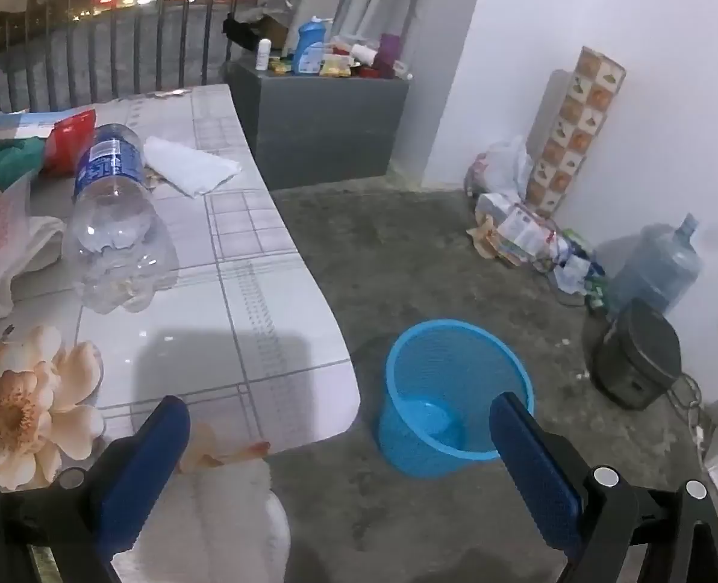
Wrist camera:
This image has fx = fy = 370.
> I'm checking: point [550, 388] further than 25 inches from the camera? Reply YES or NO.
YES
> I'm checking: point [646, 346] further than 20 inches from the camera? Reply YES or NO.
YES
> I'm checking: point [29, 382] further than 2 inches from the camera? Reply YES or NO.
YES
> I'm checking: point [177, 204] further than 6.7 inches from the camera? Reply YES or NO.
YES
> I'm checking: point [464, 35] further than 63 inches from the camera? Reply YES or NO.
NO
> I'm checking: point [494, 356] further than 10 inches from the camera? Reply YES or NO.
YES
